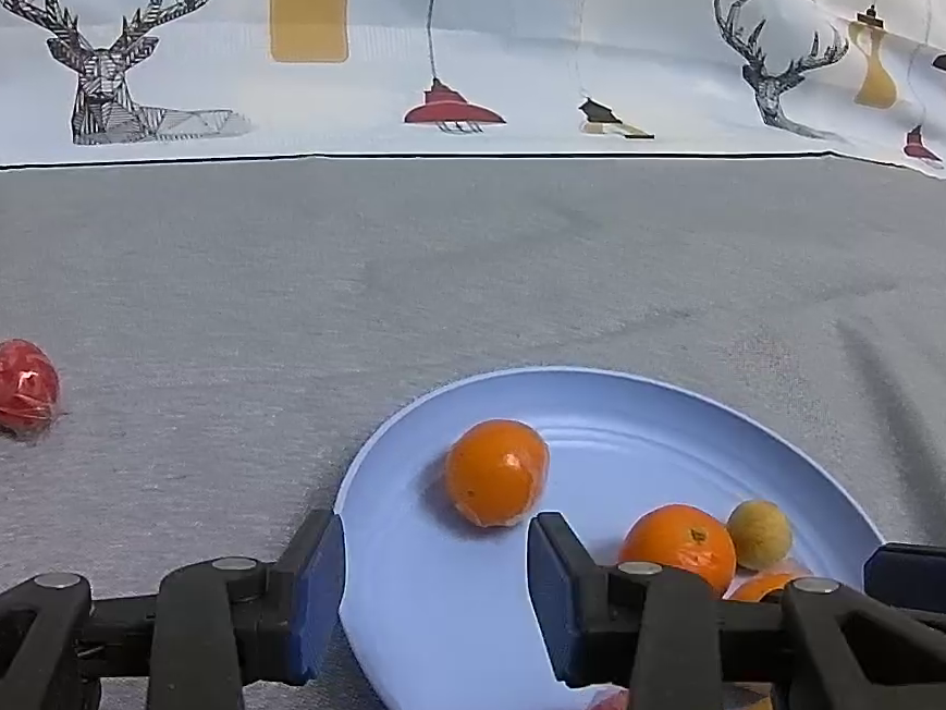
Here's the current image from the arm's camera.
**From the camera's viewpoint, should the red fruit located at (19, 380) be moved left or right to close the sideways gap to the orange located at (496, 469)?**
right

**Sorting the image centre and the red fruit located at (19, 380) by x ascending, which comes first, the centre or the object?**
the object

